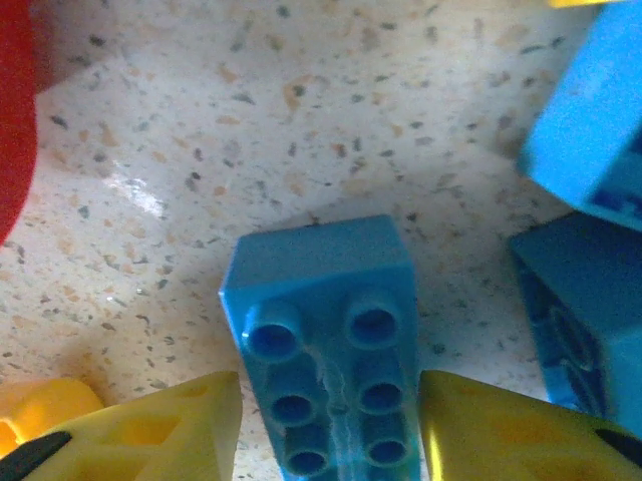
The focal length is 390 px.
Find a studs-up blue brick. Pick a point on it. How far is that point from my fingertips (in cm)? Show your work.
Where the fingertips would meet: pixel (328, 390), depth ≈ 9.3 cm
Studs-up blue brick: pixel (319, 305), depth ≈ 6.5 cm
Forward = object depth − fingertip depth = 6.5 − 9.3 = -2.8 cm
Right of the fingertips ≈ -0.2 cm
Down from the fingertips ≈ -2.5 cm
Distance = √(forward² + right² + down²) = √((-2.8)² + (-0.2)² + (-2.5)²) = 3.8 cm
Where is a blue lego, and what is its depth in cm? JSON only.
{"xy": [583, 149], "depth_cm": 5.4}
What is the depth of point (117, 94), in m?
0.066
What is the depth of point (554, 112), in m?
0.062
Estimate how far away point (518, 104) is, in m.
0.069
